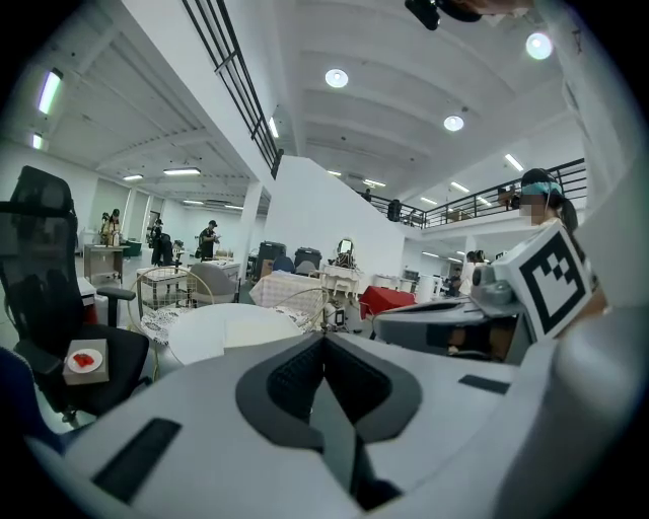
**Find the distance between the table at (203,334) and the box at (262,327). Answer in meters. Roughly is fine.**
0.22 meters

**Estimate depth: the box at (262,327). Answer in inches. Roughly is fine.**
18 inches

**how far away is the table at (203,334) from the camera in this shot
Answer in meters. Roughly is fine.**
0.42 meters

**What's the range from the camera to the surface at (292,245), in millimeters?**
3929 millimeters

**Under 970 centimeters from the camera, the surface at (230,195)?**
yep

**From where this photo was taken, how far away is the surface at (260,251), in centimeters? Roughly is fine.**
320 centimeters

